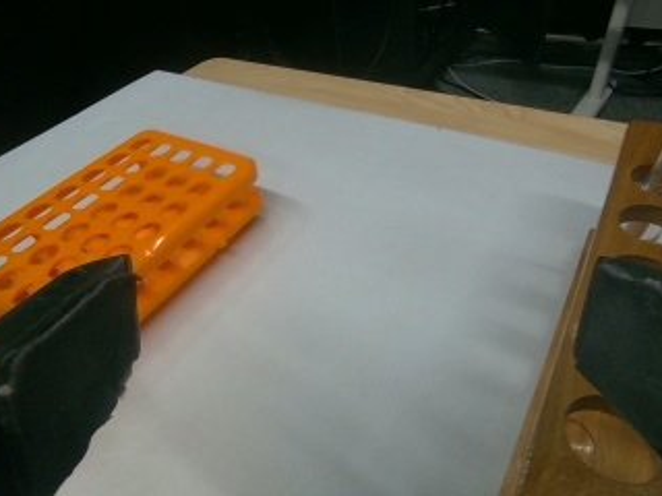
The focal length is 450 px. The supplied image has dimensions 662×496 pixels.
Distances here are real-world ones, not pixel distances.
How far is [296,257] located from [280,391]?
3.82 inches

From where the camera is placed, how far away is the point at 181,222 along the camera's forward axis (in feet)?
0.87

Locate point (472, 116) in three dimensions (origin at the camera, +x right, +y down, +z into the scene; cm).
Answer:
(13.6, -12.7, 44.0)

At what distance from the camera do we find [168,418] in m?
0.23

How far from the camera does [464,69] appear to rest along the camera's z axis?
1.85 metres

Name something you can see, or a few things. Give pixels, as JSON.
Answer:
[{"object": "wooden rack", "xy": [563, 350]}]

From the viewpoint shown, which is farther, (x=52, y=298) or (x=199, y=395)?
(x=199, y=395)

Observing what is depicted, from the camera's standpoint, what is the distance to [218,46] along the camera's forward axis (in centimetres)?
146.7

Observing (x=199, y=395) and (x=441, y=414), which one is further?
(x=199, y=395)

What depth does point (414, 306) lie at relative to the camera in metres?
0.26

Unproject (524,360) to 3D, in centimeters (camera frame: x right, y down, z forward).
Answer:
(9.6, 5.6, 22.9)

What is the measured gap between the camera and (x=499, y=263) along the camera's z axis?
0.28 metres

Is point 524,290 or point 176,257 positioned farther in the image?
point 176,257

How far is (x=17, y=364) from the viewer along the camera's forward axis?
0.05 meters

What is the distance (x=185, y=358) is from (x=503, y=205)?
0.23 metres

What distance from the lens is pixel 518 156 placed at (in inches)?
13.85

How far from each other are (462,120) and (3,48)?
91.6 centimetres

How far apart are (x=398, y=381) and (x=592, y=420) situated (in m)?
0.11
